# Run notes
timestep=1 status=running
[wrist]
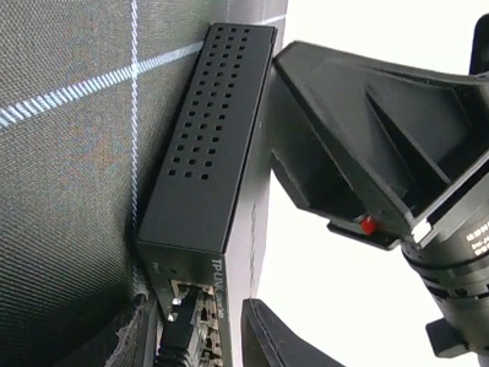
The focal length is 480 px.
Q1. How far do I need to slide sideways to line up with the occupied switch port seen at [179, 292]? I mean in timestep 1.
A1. My estimate is 6mm to the left.

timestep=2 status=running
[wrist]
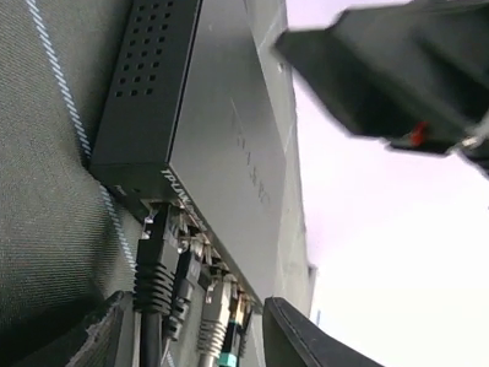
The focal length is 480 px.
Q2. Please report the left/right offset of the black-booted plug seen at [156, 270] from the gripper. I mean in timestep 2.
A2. About 12mm to the left, I think.

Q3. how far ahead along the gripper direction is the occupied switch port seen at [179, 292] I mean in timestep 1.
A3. 6mm forward.

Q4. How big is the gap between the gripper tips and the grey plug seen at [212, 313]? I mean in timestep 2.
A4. Estimated at 61mm.

